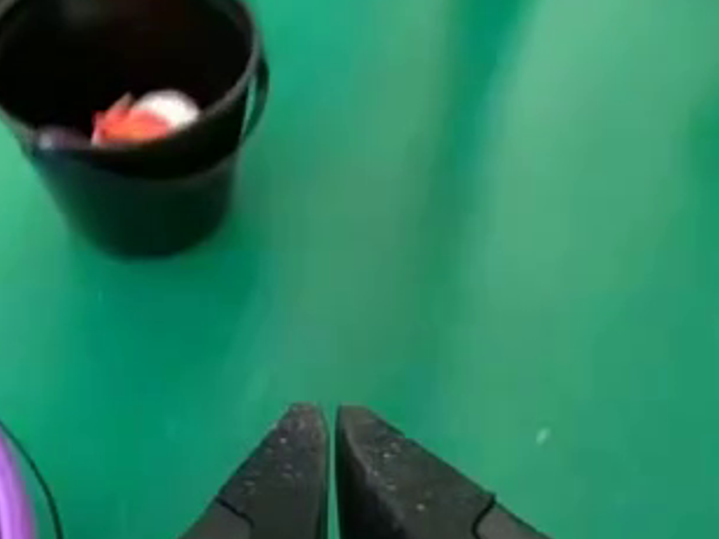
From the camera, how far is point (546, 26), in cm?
59.3 centimeters
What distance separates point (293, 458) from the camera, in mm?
84 millimeters
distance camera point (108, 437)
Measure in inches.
14.9 inches
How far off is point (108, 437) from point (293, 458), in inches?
12.9 inches
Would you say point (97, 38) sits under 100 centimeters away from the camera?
yes
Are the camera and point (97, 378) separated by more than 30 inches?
no
